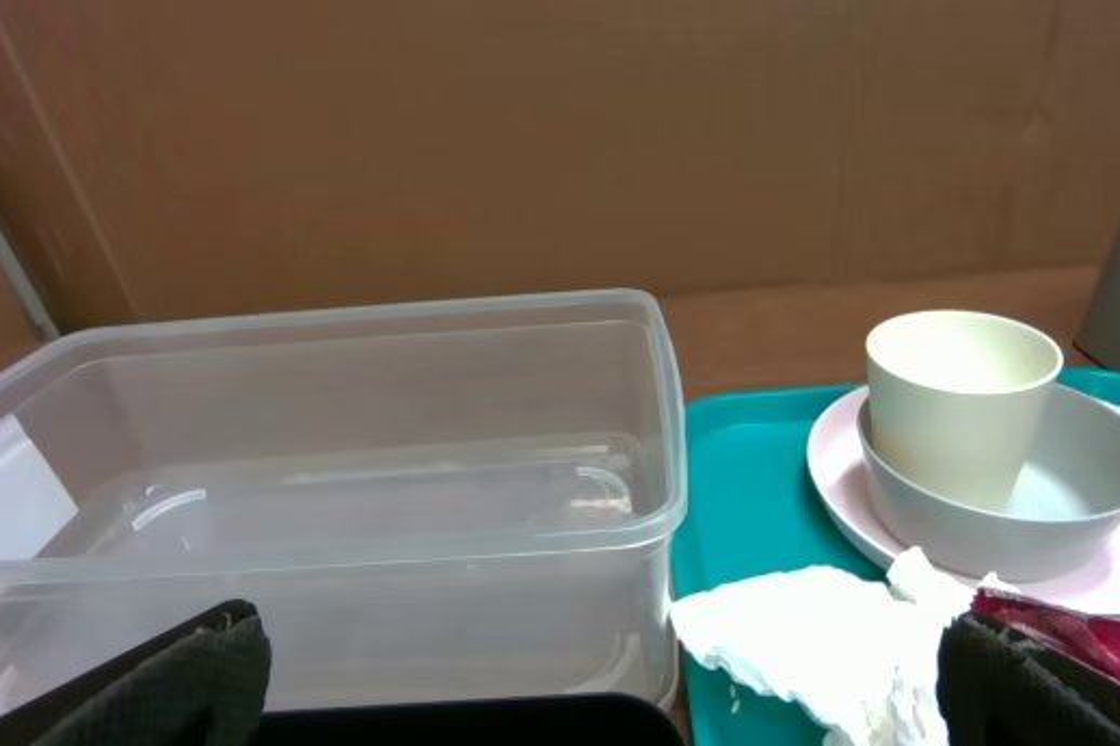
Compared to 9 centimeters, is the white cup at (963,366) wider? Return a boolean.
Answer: False
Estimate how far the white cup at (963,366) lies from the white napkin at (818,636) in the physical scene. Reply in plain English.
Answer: Straight-line distance, the white napkin at (818,636) to the white cup at (963,366): 14.7 centimeters.
